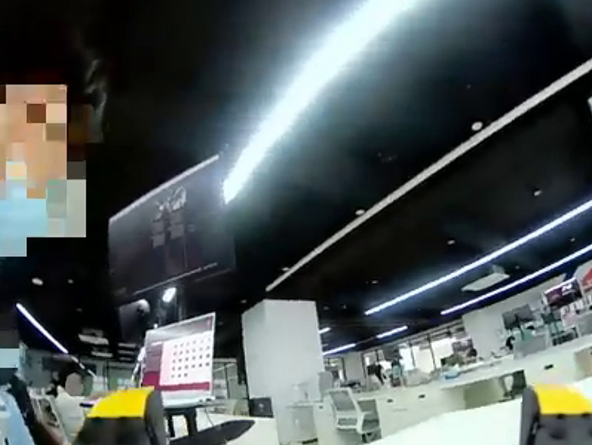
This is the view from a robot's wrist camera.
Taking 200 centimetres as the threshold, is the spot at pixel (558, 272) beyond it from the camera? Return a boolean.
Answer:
True
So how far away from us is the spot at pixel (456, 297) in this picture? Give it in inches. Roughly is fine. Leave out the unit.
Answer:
177
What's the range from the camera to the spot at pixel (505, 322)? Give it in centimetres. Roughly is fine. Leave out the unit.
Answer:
407
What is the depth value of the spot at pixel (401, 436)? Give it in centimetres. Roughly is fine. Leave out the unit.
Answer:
68
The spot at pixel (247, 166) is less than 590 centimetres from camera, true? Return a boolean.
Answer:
True
